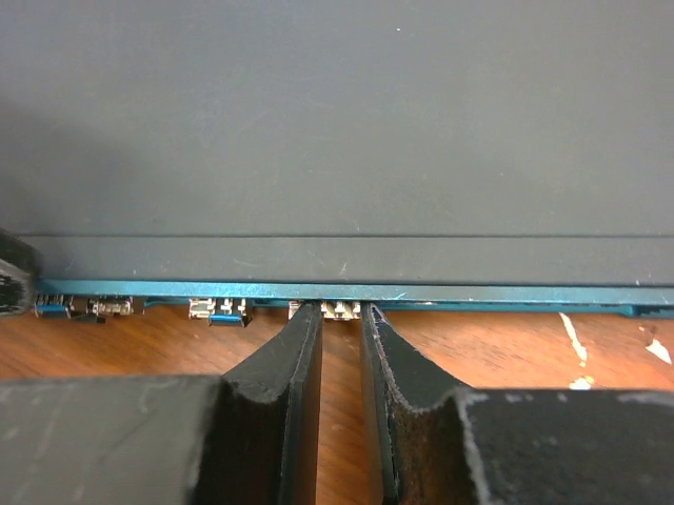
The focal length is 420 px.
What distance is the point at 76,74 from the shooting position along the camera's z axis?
0.166m

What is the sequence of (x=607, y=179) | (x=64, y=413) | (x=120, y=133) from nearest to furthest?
(x=64, y=413) → (x=607, y=179) → (x=120, y=133)

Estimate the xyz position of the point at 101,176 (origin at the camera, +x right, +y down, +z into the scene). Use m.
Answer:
(-0.091, -0.031, 0.152)

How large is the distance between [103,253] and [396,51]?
12.8 cm

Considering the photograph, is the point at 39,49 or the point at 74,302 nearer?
the point at 74,302

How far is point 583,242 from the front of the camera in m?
0.128

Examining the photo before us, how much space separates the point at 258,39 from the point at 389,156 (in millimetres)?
73

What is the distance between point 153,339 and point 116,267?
0.159 ft

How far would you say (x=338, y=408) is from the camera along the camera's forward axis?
164 mm

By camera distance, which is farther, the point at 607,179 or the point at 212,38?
the point at 212,38

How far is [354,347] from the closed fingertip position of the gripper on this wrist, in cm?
2.7

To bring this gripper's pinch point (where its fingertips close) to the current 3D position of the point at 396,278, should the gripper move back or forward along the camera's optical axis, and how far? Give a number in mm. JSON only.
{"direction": "back", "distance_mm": 18}

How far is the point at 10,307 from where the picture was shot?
0.388ft

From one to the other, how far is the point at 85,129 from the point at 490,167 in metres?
0.152

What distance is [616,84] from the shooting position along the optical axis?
14.1 centimetres

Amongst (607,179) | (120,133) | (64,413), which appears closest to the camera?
(64,413)

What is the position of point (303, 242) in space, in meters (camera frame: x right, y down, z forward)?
(-0.014, -0.006, 0.138)

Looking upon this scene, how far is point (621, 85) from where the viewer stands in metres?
0.140

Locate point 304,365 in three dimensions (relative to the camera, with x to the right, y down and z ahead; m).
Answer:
(-0.008, 0.022, 0.087)

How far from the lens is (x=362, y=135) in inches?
5.73

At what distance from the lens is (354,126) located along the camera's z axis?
147 millimetres

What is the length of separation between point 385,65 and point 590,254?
0.313 ft

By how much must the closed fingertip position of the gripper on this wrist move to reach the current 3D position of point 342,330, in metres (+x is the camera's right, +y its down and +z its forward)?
(0.000, 0.012, 0.022)

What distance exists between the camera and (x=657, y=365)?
155 millimetres

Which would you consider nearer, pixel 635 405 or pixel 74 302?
pixel 635 405

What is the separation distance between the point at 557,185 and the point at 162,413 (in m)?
0.136

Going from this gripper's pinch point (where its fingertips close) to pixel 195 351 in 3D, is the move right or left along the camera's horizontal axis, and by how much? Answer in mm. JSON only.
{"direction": "left", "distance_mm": 62}
